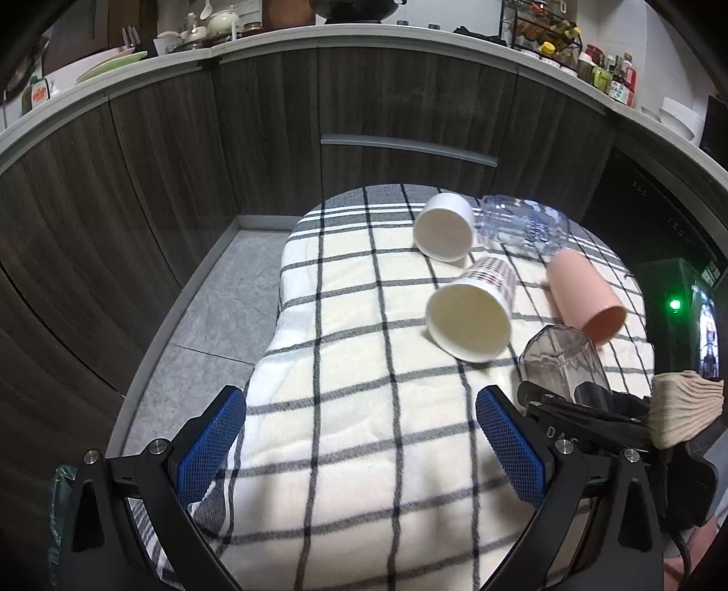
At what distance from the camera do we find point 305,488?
159mm

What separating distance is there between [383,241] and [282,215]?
2.846ft

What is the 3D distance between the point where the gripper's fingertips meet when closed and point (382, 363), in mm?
98

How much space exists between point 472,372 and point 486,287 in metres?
0.078

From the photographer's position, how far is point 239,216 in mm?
1093

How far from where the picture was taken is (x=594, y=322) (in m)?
0.232

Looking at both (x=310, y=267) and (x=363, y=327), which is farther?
(x=310, y=267)

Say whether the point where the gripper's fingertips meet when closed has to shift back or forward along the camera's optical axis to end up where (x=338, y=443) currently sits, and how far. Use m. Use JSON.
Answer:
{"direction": "forward", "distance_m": 0.051}

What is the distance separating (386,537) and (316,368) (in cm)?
14.2

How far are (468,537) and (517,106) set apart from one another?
991 mm

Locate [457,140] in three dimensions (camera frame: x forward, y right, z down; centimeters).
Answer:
(73.8, 30.8, -53.4)

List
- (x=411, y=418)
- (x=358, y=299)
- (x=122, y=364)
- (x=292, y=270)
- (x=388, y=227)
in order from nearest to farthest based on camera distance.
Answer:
1. (x=411, y=418)
2. (x=358, y=299)
3. (x=292, y=270)
4. (x=388, y=227)
5. (x=122, y=364)

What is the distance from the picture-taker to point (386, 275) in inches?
11.59

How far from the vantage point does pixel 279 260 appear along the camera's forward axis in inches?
41.13

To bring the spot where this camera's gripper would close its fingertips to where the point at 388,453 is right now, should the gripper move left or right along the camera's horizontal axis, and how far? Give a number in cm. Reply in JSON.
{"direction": "right", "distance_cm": 2.0}

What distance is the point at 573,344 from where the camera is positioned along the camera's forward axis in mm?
169

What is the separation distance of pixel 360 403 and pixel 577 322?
0.733 feet

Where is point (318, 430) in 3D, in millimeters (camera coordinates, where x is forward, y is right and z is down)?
(187, -30, 89)

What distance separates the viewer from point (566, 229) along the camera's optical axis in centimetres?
28.6

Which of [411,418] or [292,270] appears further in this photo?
[292,270]

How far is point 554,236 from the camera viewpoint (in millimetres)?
287

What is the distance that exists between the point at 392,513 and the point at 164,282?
34.20 inches

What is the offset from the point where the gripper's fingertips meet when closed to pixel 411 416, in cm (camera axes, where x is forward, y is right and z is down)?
(6.6, 3.8, 4.7)

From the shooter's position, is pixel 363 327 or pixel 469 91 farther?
pixel 469 91

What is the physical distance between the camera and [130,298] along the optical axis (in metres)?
0.564

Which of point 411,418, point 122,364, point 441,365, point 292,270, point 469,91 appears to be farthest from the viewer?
point 469,91

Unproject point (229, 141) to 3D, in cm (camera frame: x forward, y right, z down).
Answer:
(81.9, -48.4, -61.6)
